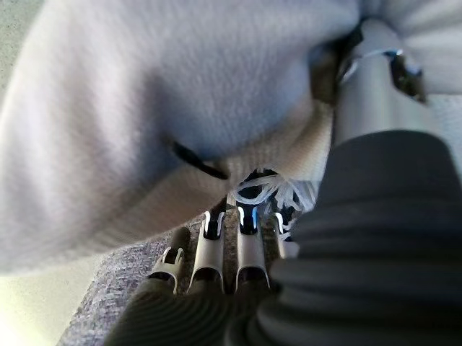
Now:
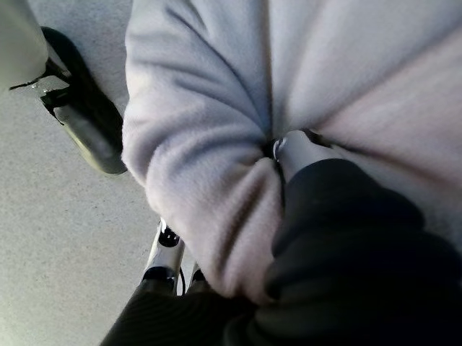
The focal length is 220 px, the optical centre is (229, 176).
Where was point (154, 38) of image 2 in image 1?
out of view
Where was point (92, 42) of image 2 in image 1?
out of view
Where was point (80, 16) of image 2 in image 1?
out of view
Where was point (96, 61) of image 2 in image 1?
out of view
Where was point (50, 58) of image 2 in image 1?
out of view
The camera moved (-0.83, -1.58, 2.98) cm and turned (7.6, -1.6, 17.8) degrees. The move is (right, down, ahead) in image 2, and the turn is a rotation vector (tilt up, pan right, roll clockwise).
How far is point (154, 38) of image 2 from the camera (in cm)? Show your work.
Same point in image 1: out of view, so can't triangulate
Depth ~ 8.7 cm
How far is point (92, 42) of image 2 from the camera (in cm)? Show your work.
Same point in image 1: out of view, so can't triangulate
Depth ~ 28.7 cm
